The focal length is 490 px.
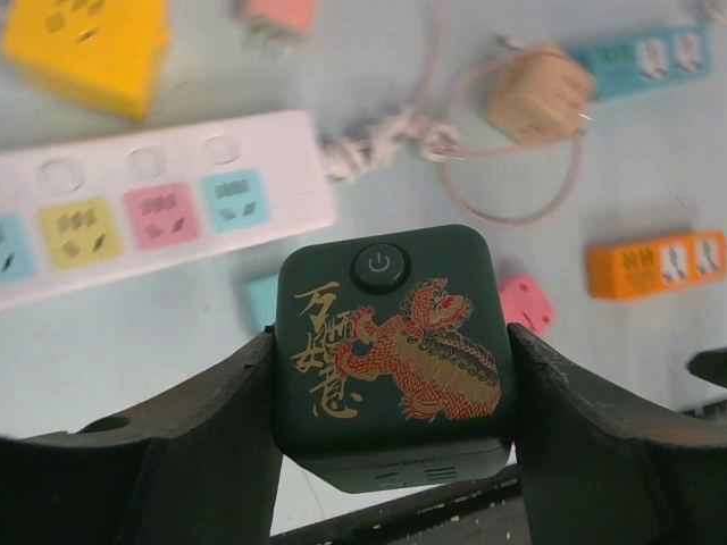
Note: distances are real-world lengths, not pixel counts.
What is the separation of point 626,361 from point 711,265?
129 mm

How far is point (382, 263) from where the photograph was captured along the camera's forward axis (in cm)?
12.2

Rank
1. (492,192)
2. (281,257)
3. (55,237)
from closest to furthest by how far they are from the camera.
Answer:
(55,237) < (281,257) < (492,192)

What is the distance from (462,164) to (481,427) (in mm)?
320

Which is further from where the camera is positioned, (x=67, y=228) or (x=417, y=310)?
(x=67, y=228)

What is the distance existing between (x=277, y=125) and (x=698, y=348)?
0.48 m

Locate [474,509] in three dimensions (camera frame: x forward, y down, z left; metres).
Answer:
(0.400, 0.198, -0.093)

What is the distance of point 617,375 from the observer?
1.484ft

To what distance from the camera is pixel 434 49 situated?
15.07 inches

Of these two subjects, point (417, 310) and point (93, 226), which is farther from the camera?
point (93, 226)

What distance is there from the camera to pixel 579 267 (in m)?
0.43

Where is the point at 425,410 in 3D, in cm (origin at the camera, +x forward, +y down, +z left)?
(10.3, 2.9, -1.3)

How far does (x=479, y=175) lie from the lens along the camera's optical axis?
398 mm

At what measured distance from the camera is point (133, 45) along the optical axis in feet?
0.85

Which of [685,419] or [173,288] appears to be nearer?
[685,419]

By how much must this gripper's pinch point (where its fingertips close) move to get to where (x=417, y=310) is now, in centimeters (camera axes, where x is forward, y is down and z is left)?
(-3.4, -1.0, 0.0)

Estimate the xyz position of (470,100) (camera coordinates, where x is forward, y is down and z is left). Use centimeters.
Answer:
(39.4, -14.1, -8.9)

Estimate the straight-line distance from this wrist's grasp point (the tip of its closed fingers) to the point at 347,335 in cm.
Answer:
3.7

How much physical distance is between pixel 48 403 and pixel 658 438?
0.33 m

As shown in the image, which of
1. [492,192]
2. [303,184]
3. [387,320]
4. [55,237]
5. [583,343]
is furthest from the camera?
[583,343]

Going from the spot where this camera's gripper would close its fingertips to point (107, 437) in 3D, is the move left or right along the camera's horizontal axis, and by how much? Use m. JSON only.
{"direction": "left", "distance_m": 0.046}

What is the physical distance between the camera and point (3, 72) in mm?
294

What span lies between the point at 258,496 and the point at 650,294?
1.395 ft

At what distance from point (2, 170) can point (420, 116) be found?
25.6 cm

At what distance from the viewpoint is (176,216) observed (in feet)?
0.97

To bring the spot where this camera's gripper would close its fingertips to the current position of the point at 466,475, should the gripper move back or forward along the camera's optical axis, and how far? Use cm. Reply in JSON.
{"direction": "back", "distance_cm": 2.0}

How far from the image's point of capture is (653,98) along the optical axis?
1.525ft
